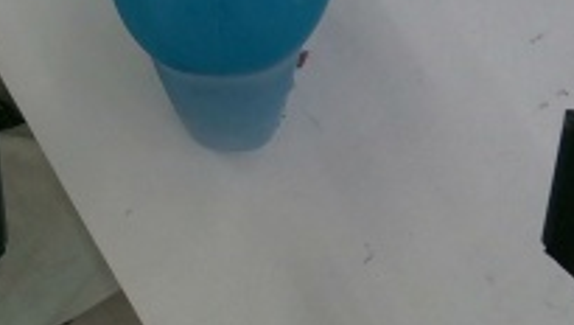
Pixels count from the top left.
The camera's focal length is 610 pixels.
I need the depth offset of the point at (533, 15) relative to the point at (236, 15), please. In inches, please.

about 7.0in

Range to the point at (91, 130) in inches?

about 10.9in

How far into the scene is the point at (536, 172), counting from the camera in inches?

about 11.4in

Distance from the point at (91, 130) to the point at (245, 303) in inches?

about 4.2in

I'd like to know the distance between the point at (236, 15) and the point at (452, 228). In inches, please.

about 7.7in

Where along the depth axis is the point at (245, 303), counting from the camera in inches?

about 10.9in

